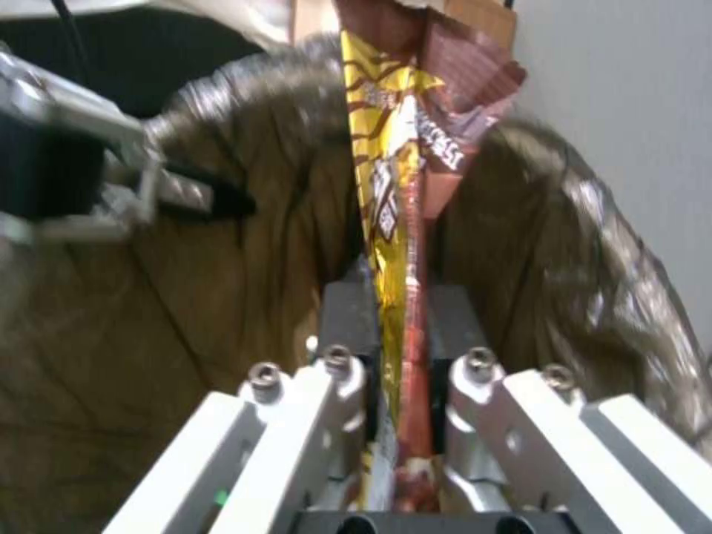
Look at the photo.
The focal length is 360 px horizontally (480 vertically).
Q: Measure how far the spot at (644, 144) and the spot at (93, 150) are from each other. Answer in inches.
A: 34.6 inches
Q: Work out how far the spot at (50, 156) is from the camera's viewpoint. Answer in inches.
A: 5.1 inches
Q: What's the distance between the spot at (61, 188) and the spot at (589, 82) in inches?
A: 34.5 inches
